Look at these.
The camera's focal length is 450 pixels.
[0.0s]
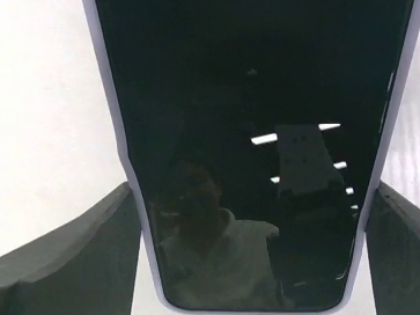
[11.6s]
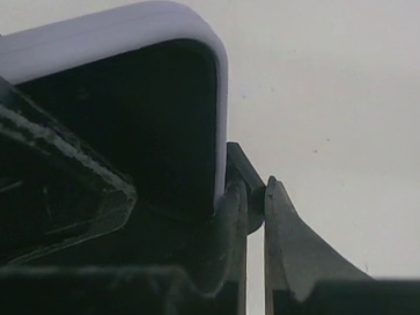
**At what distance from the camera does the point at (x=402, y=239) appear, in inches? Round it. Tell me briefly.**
Depth: 14 in.

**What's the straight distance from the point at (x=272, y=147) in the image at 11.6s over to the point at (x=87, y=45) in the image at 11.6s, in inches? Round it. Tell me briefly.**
roughly 11 in

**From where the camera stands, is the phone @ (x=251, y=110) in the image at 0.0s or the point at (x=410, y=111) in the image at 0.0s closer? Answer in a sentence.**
The phone @ (x=251, y=110) in the image at 0.0s is in front.

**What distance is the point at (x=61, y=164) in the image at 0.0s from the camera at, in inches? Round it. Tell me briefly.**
Roughly 9 in.

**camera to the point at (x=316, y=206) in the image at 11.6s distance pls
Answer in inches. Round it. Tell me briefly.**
Close to 14 in.

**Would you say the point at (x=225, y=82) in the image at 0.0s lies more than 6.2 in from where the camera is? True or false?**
False

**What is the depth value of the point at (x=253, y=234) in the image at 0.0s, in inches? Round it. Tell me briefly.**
Roughly 6 in.

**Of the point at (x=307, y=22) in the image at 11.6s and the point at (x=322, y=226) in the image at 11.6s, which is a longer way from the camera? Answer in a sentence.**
It would be the point at (x=307, y=22) in the image at 11.6s.

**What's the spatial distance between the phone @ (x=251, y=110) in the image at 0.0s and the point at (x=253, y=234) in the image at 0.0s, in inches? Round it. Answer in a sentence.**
It comes to 2 in.

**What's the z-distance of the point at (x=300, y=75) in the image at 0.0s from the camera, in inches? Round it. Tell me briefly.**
Maybe 4 in.

